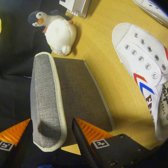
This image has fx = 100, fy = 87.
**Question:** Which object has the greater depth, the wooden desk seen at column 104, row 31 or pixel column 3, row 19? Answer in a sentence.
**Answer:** Ranking the wooden desk seen at column 104, row 31 and pixel column 3, row 19 by depth, the farther comes out as pixel column 3, row 19.

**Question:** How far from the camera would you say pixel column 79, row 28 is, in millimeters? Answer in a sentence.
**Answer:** Pixel column 79, row 28 sits 355 mm from the camera.

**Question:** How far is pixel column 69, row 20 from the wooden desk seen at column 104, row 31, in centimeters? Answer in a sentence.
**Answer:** Pixel column 69, row 20 and the wooden desk seen at column 104, row 31 sit about 30.1 cm from each other.

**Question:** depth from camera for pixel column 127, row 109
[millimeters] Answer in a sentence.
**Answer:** Relative to the camera, pixel column 127, row 109 sits at a depth of 205 mm.

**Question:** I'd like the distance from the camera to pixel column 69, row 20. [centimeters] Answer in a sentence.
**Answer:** Relative to the camera, pixel column 69, row 20 sits at a depth of 41.3 cm.

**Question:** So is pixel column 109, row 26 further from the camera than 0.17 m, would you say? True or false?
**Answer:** true

